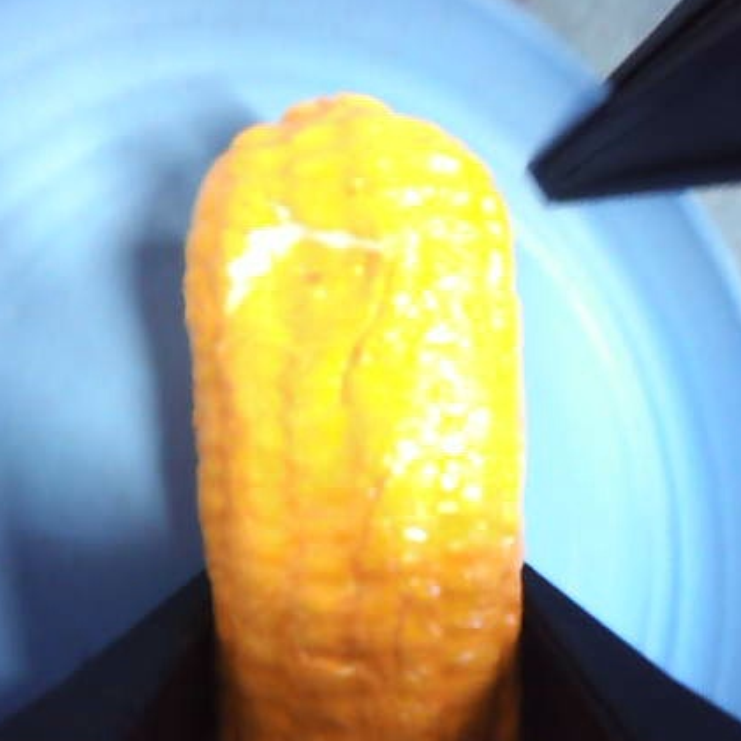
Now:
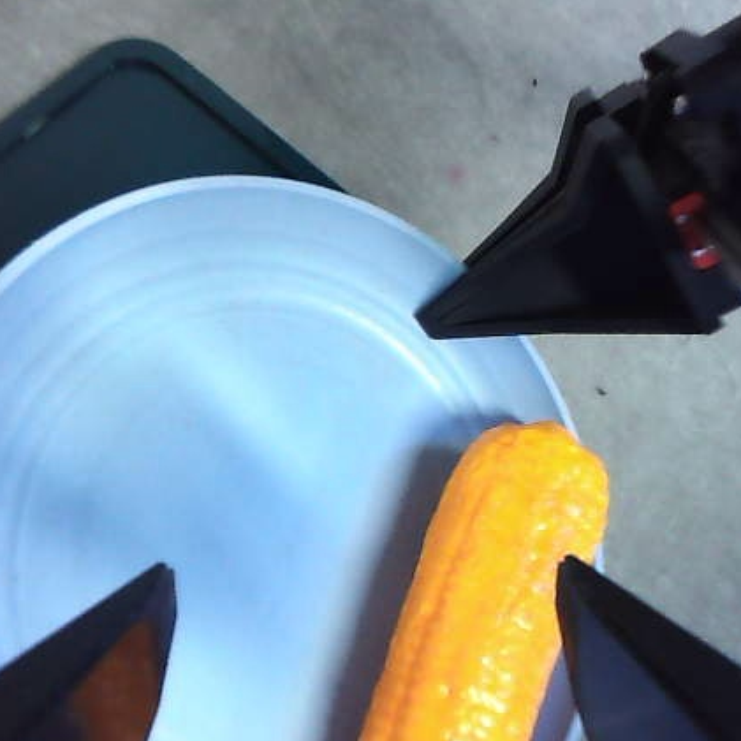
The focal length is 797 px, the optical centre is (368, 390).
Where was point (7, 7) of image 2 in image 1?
out of view
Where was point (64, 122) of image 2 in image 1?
out of view
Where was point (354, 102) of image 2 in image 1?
out of view
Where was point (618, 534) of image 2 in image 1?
hidden
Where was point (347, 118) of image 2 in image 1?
out of view
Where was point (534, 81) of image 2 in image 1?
out of view
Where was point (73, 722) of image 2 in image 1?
on the gripper
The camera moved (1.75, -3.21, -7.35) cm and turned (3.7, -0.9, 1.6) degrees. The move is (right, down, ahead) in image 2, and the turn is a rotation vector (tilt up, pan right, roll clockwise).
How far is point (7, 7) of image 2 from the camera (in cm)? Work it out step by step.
Same point in image 1: out of view, so can't triangulate
Depth by eye ≈ 37.1 cm
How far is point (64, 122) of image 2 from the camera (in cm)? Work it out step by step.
Same point in image 1: out of view, so can't triangulate
Depth by eye ≈ 35.7 cm
